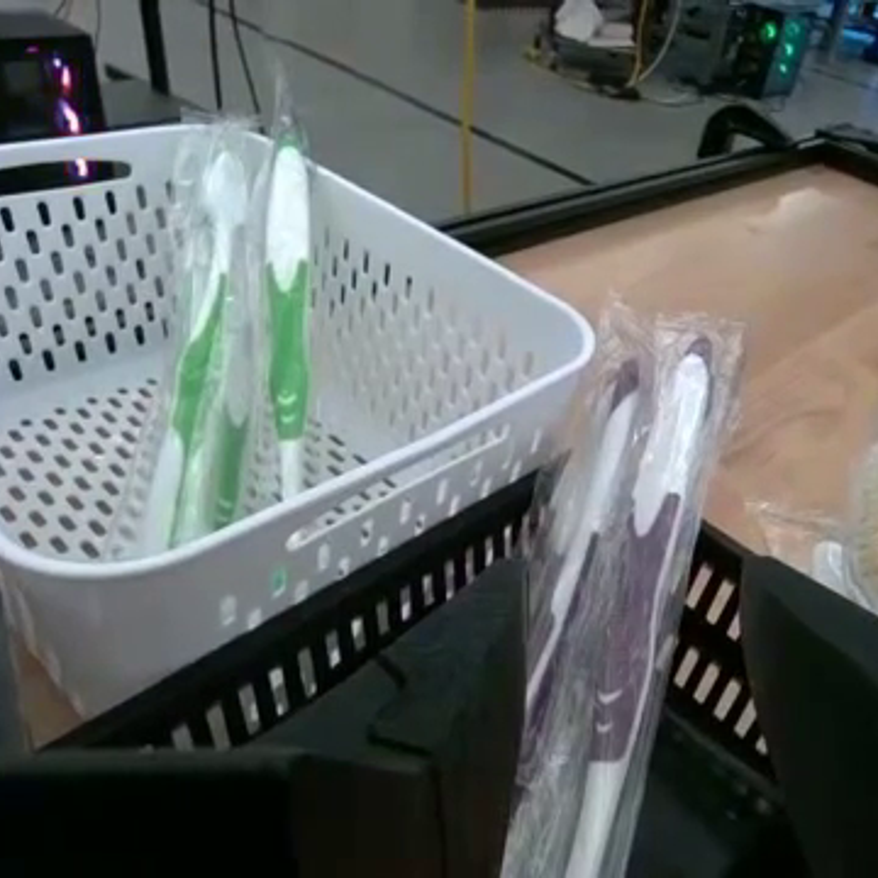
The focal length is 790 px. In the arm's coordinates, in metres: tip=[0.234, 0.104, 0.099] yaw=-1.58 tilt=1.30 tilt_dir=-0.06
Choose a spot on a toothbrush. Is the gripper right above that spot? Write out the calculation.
Toothbrush: pixel (679, 442)
Spot straight below the gripper: (559, 792)
Error right in the picture ≈ 0.024 m
Error up in the picture ≈ 0.078 m
Picture right, in the arm's axes = (cos(yaw), sin(yaw)) = (cos(-1.58), sin(-1.58)) = (-0.009, -1.000)
Picture up, in the arm's axes = (-sin(yaw), cos(yaw)) = (1.000, -0.009)
Move = error right · picture right + error up · picture up = 0.024 · (-0.009, -1.000) + 0.078 · (1.000, -0.009) = (0.078, -0.025) m
Target = tip + move = (0.234, 0.104) + (0.078, -0.025) = (0.312, 0.079) m
Length of the move = √(0.078² + (-0.025)²) = 0.082 m
Lined up (within 0.02 m)? 0.082 ≥ 0.02, so no
